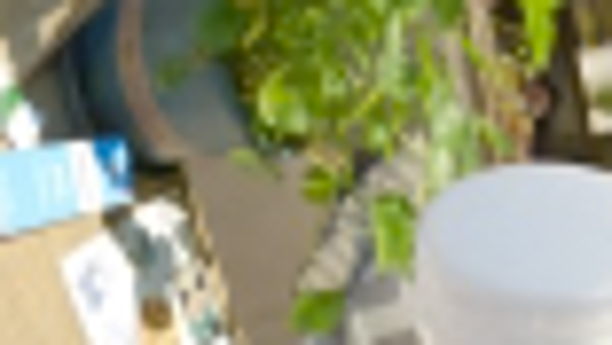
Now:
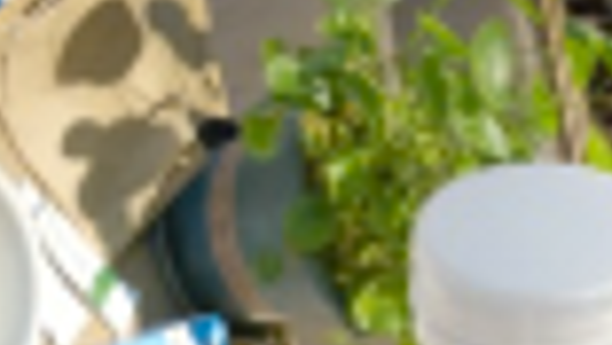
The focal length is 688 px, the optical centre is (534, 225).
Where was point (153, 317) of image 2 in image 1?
[55, 136]
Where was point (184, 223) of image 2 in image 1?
[91, 50]
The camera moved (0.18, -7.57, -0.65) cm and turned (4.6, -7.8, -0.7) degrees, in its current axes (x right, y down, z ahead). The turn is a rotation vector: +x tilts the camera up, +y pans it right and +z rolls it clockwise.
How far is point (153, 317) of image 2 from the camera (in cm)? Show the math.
Match in image 1: (55, 136)
Lens distortion: too large to triangulate
Depth by eye ≈ 35.7 cm
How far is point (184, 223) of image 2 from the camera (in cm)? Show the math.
Match in image 1: (91, 50)
Lens distortion: too large to triangulate
Depth by eye ≈ 37.5 cm
